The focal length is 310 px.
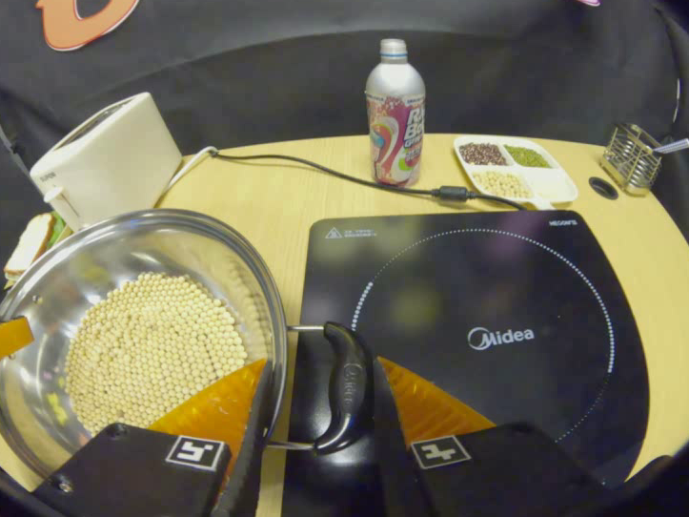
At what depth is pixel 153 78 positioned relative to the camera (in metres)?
0.400

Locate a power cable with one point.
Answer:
(324,170)

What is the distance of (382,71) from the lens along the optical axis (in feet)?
0.839

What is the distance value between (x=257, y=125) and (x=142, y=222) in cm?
42.1

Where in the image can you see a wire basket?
(633, 157)

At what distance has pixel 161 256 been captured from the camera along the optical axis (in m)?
0.215

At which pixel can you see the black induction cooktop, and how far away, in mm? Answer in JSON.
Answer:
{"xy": [485, 315], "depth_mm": 191}

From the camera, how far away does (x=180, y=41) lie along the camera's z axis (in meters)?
0.351

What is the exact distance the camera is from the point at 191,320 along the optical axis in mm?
205

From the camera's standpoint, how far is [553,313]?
184mm

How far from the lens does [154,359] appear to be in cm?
18.5

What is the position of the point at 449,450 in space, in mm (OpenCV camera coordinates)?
(31, 61, 66)

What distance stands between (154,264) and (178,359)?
9.2 centimetres

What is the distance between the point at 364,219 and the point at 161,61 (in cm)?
52.5

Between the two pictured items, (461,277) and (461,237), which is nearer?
(461,277)

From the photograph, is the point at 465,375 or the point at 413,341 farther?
the point at 413,341

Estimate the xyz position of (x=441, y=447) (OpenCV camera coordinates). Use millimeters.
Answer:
(29, 61, 68)

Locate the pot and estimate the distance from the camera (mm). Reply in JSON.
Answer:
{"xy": [85, 277], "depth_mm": 197}

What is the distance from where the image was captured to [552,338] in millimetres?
171

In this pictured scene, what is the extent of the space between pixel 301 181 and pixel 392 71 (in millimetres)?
200

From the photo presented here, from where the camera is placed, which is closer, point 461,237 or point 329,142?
point 461,237

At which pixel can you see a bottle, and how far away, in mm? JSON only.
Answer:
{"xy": [395, 119], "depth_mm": 289}
